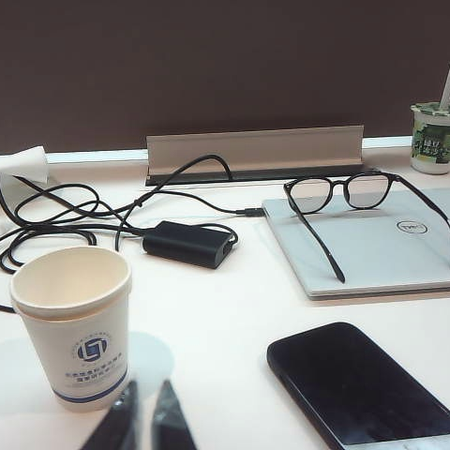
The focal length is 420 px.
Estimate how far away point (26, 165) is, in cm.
59.8
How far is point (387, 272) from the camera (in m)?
0.406
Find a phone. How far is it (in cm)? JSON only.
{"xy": [367, 388], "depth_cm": 28.7}
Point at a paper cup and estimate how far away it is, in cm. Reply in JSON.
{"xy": [77, 323], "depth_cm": 24.7}
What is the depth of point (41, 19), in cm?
65.4
